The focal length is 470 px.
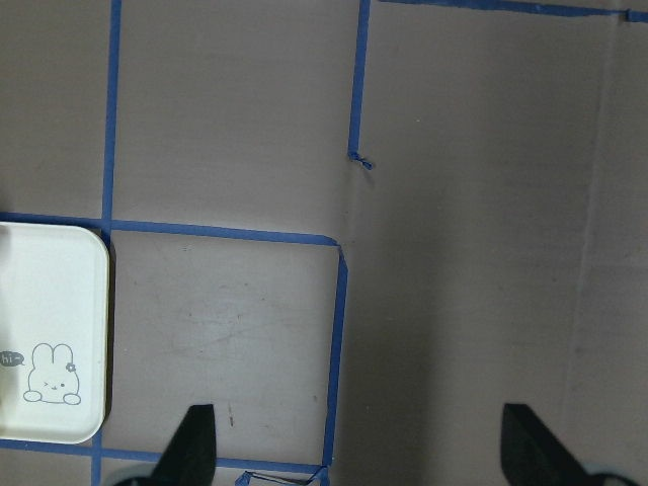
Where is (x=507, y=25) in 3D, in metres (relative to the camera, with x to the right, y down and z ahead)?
(0.175, -0.212, 0.454)

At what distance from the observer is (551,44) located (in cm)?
45.5

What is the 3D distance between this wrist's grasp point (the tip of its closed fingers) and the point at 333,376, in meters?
0.330

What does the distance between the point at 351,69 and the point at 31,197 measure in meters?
0.343

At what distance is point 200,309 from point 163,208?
0.109m

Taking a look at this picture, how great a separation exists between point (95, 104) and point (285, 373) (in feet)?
1.074

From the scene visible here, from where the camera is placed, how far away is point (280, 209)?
0.469 metres

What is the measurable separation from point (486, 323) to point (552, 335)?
2.69 inches

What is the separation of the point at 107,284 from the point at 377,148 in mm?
300

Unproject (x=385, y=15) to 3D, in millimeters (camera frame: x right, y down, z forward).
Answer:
(57, -222, 454)

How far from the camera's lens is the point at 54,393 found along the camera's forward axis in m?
0.483

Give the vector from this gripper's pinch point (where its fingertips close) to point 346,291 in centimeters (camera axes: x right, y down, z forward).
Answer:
(0.8, -1.1, 31.4)

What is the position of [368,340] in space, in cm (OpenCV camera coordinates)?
(4.2, 9.8, 47.8)

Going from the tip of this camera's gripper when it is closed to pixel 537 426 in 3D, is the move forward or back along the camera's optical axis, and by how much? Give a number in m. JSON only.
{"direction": "back", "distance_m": 0.032}

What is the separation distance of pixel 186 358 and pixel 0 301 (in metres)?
0.198

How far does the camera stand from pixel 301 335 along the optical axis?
0.478 meters

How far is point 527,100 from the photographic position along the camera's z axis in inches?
18.08

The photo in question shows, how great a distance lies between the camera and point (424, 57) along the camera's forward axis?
456 mm

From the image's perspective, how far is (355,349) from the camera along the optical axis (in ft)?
1.572

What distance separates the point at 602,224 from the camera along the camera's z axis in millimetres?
468

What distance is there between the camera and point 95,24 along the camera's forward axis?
456mm

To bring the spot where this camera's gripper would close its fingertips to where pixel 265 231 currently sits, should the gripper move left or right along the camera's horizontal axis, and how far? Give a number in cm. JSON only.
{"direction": "left", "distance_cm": 7.3}
